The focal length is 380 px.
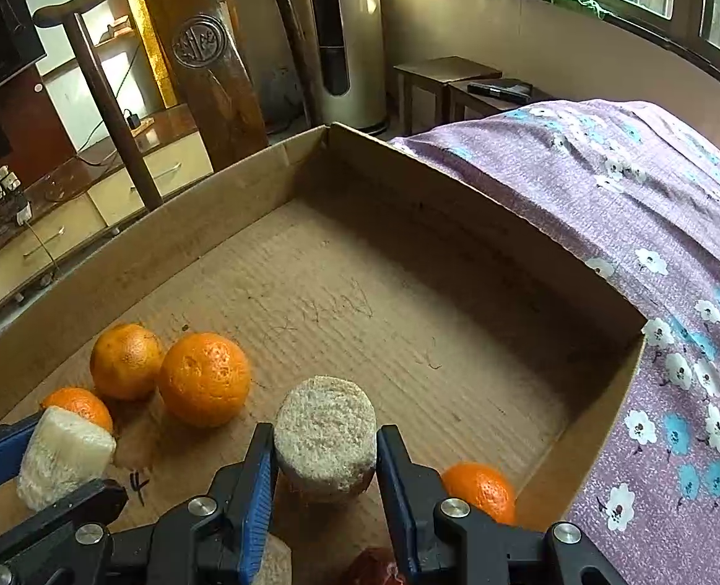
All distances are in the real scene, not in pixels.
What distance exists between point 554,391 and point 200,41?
69.4cm

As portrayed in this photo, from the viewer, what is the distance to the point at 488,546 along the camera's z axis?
0.062m

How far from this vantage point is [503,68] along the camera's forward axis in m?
1.263

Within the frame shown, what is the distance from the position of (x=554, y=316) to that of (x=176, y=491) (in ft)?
0.598

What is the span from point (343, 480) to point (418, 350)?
0.256 feet

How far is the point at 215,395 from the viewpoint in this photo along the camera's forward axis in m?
0.121

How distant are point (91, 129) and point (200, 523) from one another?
6.646 feet

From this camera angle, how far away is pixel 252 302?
178 mm

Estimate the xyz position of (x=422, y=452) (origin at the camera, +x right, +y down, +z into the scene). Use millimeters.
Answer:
(25, 60, 134)

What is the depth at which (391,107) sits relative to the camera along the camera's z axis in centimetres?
183.6

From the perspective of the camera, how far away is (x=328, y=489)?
0.095m

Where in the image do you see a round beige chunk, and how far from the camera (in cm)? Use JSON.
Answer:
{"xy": [326, 441], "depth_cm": 9.9}

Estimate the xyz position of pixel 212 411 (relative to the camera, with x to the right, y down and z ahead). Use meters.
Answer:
(-0.052, 0.042, 0.122)

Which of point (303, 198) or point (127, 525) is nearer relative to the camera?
point (127, 525)

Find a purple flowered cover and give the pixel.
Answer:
(701, 255)

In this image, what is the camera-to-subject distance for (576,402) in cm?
14.5

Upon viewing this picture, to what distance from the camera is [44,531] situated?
5.7cm

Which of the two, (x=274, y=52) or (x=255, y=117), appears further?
(x=274, y=52)

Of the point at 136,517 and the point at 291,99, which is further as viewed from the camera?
the point at 291,99
